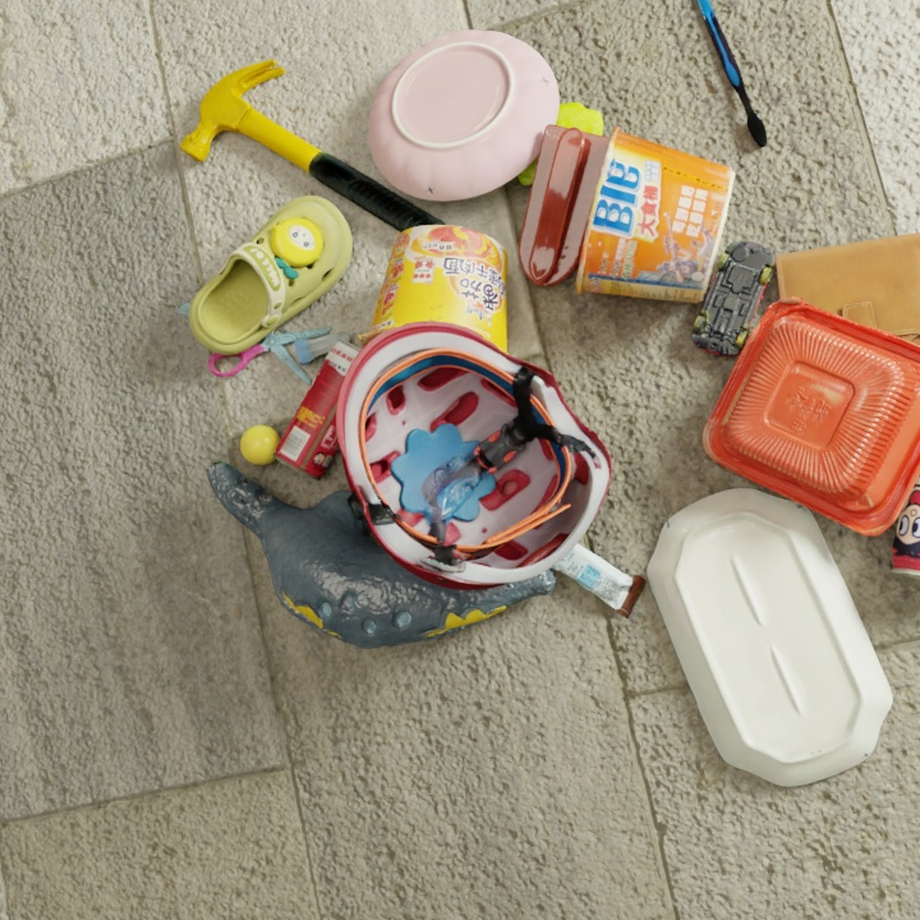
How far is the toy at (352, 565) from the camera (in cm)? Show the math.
Endpoints: (214, 462), (547, 594)
Actual size ≈ 33.7 cm
Apparent size = √((547 - 214)² + (594 - 462)²) = 358 px
Focal length ≈ 1170 px
Depth = focal length × actual size / apparent size = 1170 × 33.7 / 358 = 110.1 cm
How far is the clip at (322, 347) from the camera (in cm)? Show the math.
Endpoints: (295, 354), (349, 339)
Actual size ≈ 5.6 cm
Apparent size = √((349 - 295)² + (354 - 339)²) = 56 px
Depth = focal length × actual size / apparent size = 1170 × 5.6 / 56 = 117.0 cm
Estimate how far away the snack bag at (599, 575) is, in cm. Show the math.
Endpoints: (568, 553), (637, 600)
Actual size ≈ 7.6 cm
Apparent size = √((637 - 568)² + (600 - 553)²) = 83 px
Depth = focal length × actual size / apparent size = 1170 × 7.6 / 83 = 107.1 cm
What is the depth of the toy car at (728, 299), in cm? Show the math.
Endpoints: (754, 242), (713, 354)
Actual size ≈ 10.9 cm
Apparent size = √((754 - 713)² + (354 - 242)²) = 119 px
Depth = focal length × actual size / apparent size = 1170 × 10.9 / 119 = 107.2 cm
